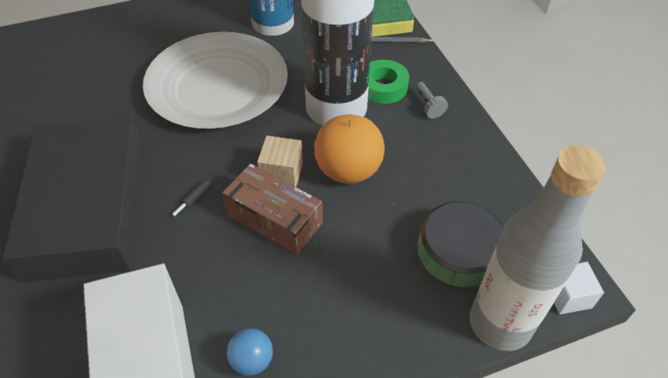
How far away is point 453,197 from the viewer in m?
0.66

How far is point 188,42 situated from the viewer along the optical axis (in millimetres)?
791

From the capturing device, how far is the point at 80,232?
1.880ft

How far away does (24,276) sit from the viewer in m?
0.58

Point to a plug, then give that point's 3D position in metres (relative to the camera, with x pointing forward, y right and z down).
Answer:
(193, 196), at (0.646, -0.152, 0.008)

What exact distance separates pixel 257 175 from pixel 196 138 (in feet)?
0.42

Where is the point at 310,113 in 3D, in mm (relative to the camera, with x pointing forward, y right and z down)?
(726, -28, -92)

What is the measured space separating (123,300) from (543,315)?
0.35 m

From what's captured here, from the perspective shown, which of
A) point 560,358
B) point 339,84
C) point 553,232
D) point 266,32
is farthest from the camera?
point 560,358

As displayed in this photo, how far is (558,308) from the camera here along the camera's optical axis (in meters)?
0.57

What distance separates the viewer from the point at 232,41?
79.7 cm

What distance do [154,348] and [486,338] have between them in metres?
0.29

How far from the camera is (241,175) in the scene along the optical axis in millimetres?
625

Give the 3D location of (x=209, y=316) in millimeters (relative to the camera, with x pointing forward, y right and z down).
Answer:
(569, -119, 122)

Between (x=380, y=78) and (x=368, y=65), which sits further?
(x=380, y=78)

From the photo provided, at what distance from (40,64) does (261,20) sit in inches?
11.69

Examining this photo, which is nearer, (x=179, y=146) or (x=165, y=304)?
(x=165, y=304)

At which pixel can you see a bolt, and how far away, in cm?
(432,102), 71.3 cm

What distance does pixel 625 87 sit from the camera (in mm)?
2142
